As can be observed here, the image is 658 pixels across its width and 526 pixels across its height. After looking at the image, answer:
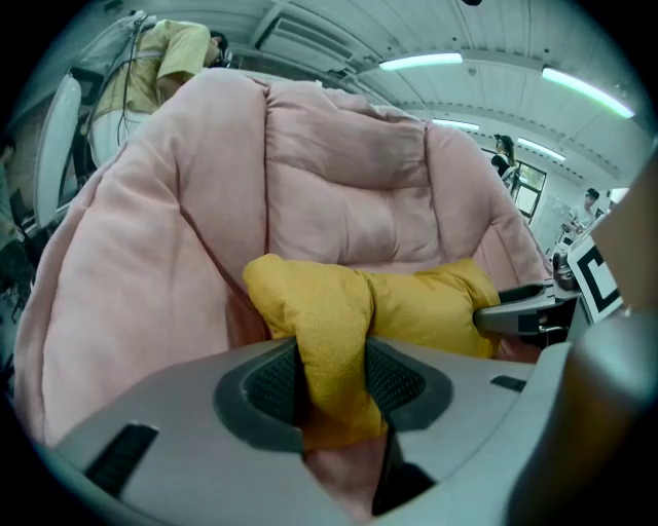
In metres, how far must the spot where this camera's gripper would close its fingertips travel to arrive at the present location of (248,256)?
0.129

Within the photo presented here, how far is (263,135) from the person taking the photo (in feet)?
0.614

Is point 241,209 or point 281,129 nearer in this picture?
point 241,209

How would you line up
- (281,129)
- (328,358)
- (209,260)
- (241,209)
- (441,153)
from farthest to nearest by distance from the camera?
1. (441,153)
2. (281,129)
3. (241,209)
4. (209,260)
5. (328,358)

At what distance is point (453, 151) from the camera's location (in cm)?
25.9

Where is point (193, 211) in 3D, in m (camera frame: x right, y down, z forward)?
(-0.124, -0.045, 0.111)

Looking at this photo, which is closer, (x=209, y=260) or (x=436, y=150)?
(x=209, y=260)

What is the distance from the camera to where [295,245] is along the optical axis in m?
0.208

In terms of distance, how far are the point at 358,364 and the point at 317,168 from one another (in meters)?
0.253

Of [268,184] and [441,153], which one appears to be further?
[441,153]

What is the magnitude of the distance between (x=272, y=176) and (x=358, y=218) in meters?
0.149

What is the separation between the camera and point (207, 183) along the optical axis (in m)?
0.115

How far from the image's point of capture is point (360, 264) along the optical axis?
0.893 ft

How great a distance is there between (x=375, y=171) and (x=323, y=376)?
0.979 feet

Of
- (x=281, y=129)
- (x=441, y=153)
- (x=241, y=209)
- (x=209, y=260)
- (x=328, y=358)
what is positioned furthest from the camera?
(x=441, y=153)

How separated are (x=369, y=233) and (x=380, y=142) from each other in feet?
0.551

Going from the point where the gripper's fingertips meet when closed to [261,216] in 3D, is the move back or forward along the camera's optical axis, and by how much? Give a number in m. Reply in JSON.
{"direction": "forward", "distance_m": 0.075}

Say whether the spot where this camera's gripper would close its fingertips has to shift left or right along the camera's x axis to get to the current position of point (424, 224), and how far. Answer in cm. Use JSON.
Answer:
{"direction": "right", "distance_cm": 17.7}

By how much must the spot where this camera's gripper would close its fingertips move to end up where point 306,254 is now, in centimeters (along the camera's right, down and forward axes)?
(-4.1, -6.2, 10.4)

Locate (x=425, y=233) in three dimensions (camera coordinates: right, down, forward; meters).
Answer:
(0.186, -0.053, 0.276)

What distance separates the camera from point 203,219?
4.68 inches

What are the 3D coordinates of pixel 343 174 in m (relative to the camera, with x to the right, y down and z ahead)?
(0.023, -0.145, 0.240)

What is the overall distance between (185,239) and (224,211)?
1.99 inches

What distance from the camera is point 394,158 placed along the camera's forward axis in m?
0.248

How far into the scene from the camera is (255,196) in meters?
0.172

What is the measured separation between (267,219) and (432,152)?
1.297 feet

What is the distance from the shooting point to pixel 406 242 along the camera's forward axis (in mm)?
275
